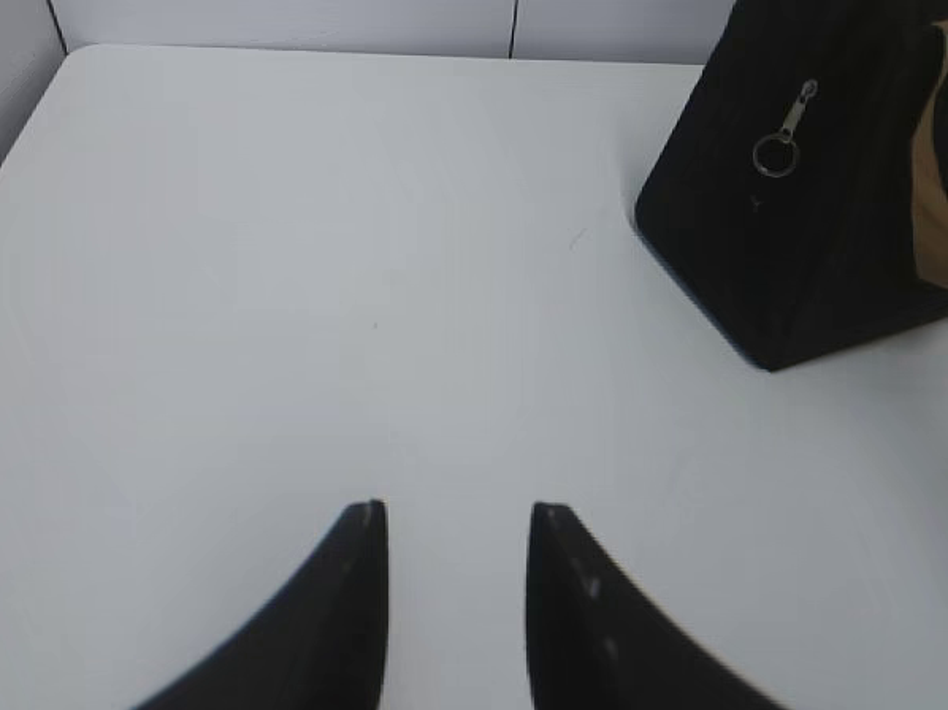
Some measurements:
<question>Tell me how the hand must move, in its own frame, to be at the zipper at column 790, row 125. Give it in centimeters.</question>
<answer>Right 18.1 centimeters; up 3.9 centimeters; forward 33.7 centimeters.</answer>
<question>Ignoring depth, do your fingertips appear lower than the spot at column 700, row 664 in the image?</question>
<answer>No.</answer>
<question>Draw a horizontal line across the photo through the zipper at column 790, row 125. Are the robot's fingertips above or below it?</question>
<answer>Below.</answer>
